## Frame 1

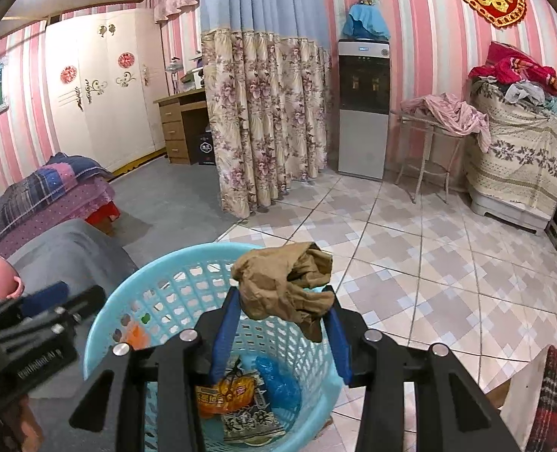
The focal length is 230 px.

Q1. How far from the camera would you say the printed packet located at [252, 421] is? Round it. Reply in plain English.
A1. The printed packet located at [252, 421] appears at a camera distance of 10 inches.

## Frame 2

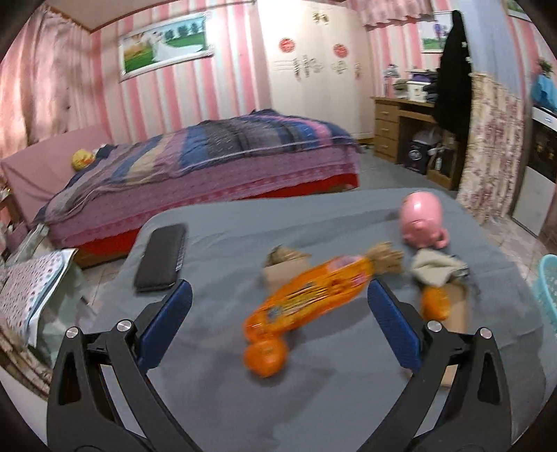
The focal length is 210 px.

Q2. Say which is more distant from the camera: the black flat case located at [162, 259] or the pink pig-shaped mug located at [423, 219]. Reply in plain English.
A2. In terms of distance to the camera, between the black flat case located at [162, 259] and the pink pig-shaped mug located at [423, 219] the larger belongs to the black flat case.

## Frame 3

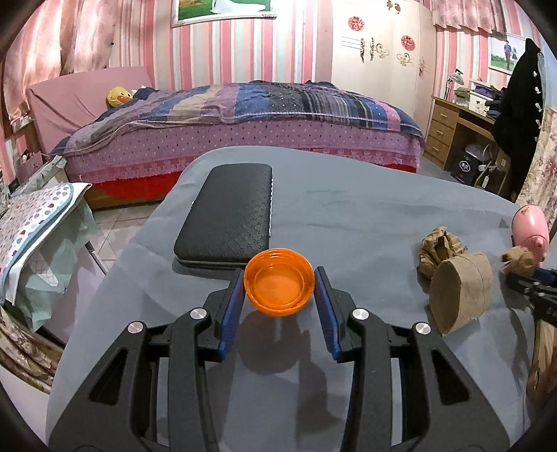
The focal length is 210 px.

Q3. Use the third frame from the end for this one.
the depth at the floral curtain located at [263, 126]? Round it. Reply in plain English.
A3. The image puts the floral curtain located at [263, 126] at a depth of 42 inches.

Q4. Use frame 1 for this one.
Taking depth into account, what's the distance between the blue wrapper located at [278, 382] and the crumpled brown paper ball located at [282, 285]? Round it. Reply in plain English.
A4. Between the blue wrapper located at [278, 382] and the crumpled brown paper ball located at [282, 285], the distance is 11 inches.

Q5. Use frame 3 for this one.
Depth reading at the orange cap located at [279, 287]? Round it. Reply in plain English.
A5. From the look of it, the orange cap located at [279, 287] is 4 inches from the camera.

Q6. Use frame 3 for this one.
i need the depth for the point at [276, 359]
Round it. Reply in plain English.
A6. Measured from the camera, the point at [276, 359] is 4 inches away.

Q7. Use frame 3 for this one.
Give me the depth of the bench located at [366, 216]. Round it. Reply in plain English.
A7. The distance from the camera to the bench located at [366, 216] is 8 inches.

